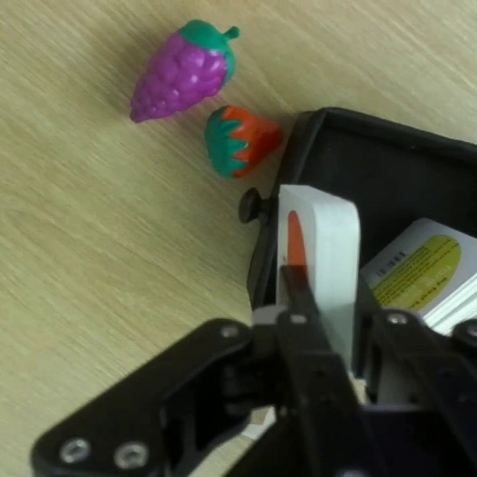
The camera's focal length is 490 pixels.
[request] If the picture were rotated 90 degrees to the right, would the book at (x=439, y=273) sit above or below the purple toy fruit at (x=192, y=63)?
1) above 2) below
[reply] 2)
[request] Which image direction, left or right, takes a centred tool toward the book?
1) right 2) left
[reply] 1)
